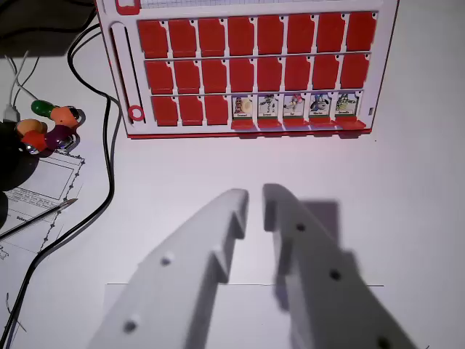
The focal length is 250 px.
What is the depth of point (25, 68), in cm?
37.5
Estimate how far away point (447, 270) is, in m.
0.266
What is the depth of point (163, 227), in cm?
29.3
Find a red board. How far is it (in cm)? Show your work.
Location: (152, 34)
Edges: (141, 40), (165, 37)
Size in the image = √((165 - 141)² + (40 - 37)²) = 24 px
Physical size ≈ 2.7 cm
Distance = focal length · physical size / size in the image = 250 · 2.7 / 24 = 28.1 cm
